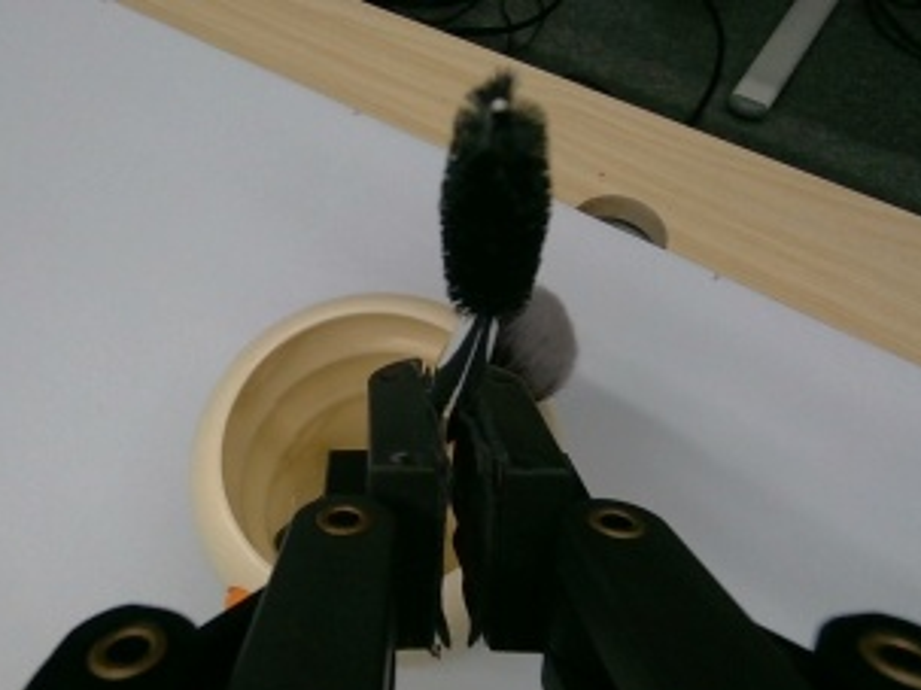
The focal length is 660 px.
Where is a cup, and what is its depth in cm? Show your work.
Location: (262, 427)
Endpoints: (198, 534), (386, 295)
Apparent span = sqrt((386 - 198)^2 + (534 - 295)^2) = 304 px
True span ≈ 8.4 cm
Distance from the camera = focal length * true span / apparent span = 660 * 8.4 / 304 = 18.2 cm
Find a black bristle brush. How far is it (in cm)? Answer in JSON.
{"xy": [490, 199], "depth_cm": 8.2}
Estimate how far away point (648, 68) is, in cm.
118.4
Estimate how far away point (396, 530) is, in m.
0.074
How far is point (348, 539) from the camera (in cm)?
7.1
